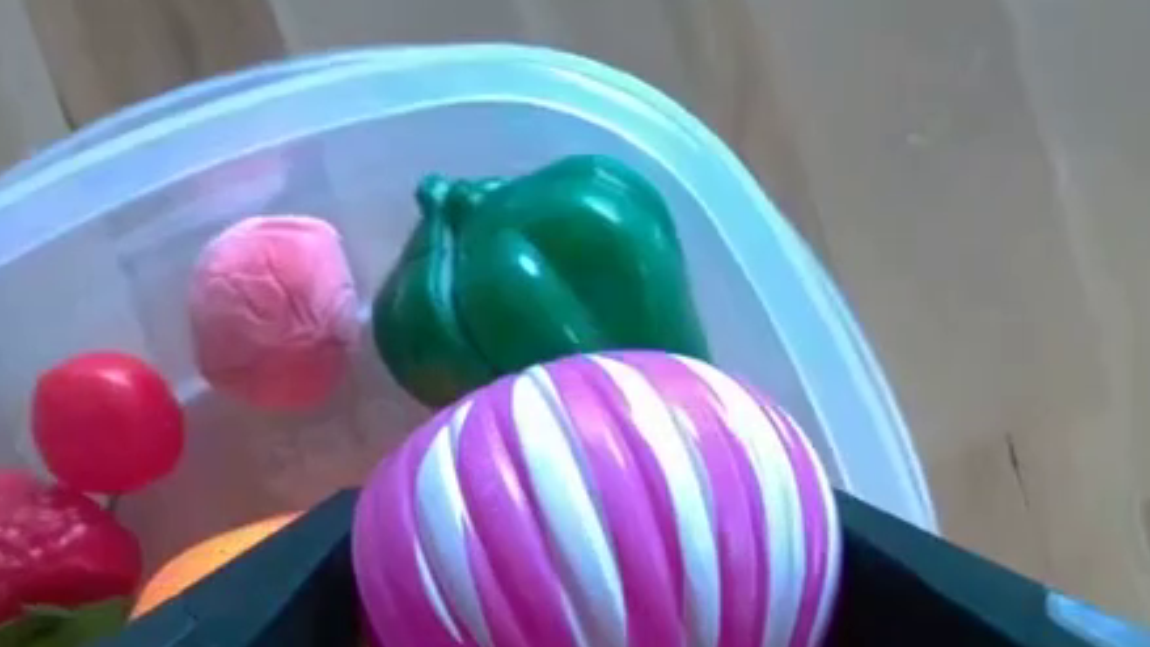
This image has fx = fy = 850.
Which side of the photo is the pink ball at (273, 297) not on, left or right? right
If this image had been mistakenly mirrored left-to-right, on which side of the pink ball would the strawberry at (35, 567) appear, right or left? right
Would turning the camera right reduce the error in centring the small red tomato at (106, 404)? no
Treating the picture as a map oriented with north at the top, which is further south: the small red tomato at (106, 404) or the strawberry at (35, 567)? the strawberry
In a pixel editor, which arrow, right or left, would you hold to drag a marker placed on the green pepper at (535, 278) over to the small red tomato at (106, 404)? left
